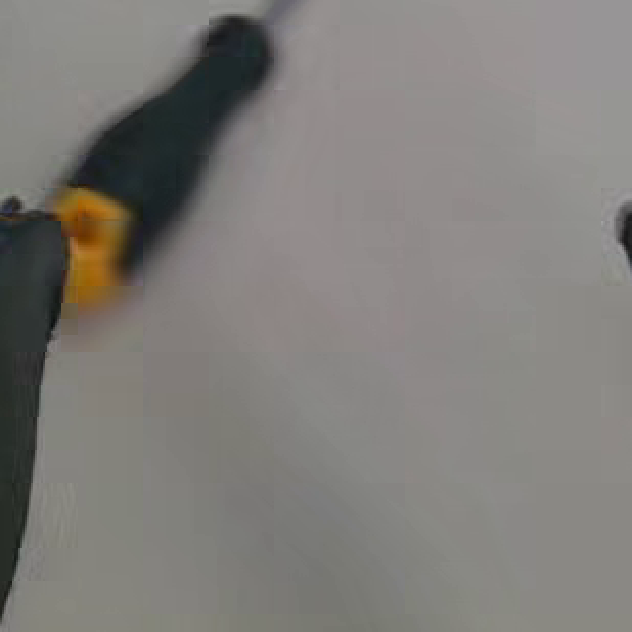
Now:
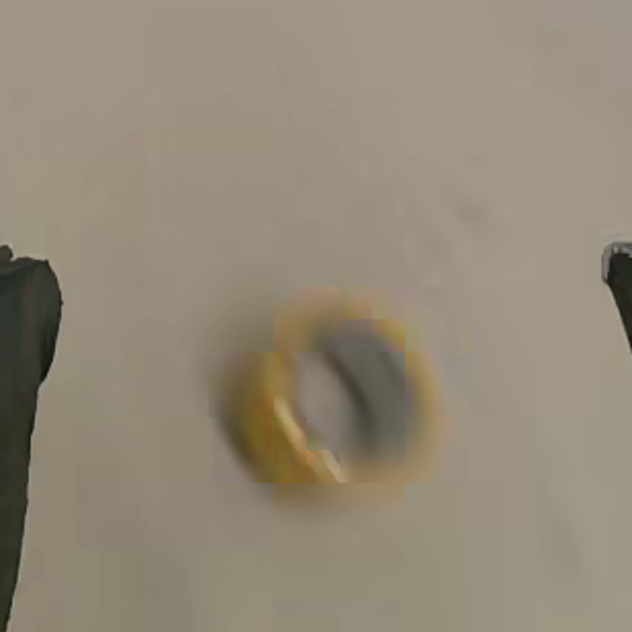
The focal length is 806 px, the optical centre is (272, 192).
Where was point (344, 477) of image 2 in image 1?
out of view
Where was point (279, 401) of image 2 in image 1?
out of view
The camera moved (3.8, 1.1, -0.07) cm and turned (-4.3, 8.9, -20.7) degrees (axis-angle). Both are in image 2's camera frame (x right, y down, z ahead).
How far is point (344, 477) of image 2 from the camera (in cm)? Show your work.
Same point in image 1: out of view, so can't triangulate
Depth by eye: about 17.2 cm
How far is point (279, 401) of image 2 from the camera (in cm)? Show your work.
Same point in image 1: out of view, so can't triangulate
Depth by eye: about 17.5 cm
